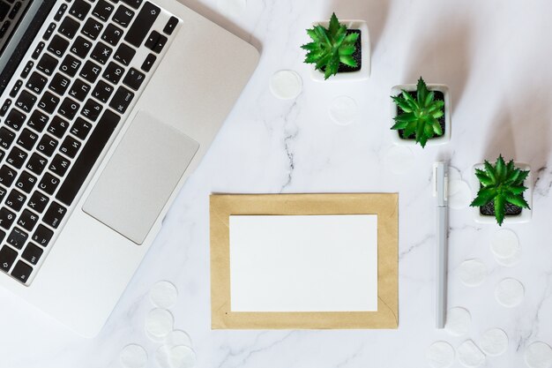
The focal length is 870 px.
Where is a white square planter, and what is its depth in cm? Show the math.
Location: (510, 218)
Opposite edges: (473, 197), (532, 198)
Span in pixels = sqrt((532 - 473)**2 + (198 - 197)**2) = 59 px
Real span ~ 5.0 cm
Distance = focal length * real span / span in pixels = 870 * 5.0 / 59 = 73.7 cm
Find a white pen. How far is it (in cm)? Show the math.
Location: (441, 237)
Opposite edges: (441, 161), (441, 327)
Span in pixels = 327 - 161 = 166 px
Real span ~ 14.8 cm
Distance = focal length * real span / span in pixels = 870 * 14.8 / 166 = 77.6 cm
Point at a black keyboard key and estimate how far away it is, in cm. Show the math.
Location: (87, 157)
Opposite edges: (62, 201), (114, 113)
Span in pixels = sqrt((114 - 62)**2 + (201 - 113)**2) = 102 px
Real span ~ 9.0 cm
Distance = focal length * real span / span in pixels = 870 * 9.0 / 102 = 76.8 cm
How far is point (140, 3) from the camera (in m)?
0.770
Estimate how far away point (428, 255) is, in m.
0.791
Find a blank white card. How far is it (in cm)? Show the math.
Location: (304, 262)
Opposite edges: (230, 264), (376, 262)
Span in pixels = sqrt((376 - 230)**2 + (264 - 262)**2) = 146 px
Real span ~ 13.3 cm
Distance = focal length * real span / span in pixels = 870 * 13.3 / 146 = 79.3 cm
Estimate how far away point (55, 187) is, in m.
0.769
